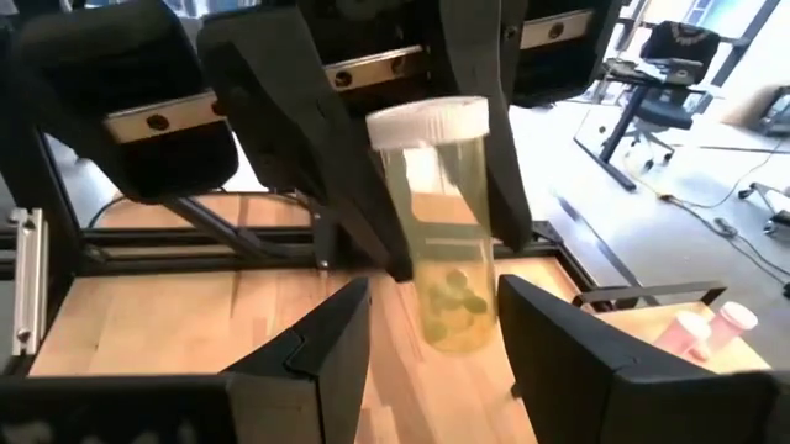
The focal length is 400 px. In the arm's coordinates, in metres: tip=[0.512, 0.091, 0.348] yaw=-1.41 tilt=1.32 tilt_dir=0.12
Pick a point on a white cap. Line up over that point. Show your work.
White cap: at (736, 313)
Spot straight below the gripper: (441, 290)
Gap right in the image ~ 0.320 m
Gap up in the image ~ 0.167 m (measured in the arm's xy plane; from this camera angle, the point appears below the landing spot)
Image right, in the arm's axes = (cos(yaw), sin(yaw)) = (cos(-1.41), sin(-1.41)) = (0.160, -0.987)
Image up, in the arm's axes = (-sin(yaw), cos(yaw)) = (0.987, 0.160)
Move = gap right * image right + gap up * image up = 0.320 * (0.160, -0.987) + 0.167 * (0.987, 0.160) = (0.216, -0.289) m
Target = tip + move = (0.512, 0.091) + (0.216, -0.289) = (0.728, -0.198) m
Distance to move = sqrt(0.216**2 + (-0.289)**2) = 0.361 m
Lined up before moving (within 0.02 m)? 0.361 >= 0.02, so no
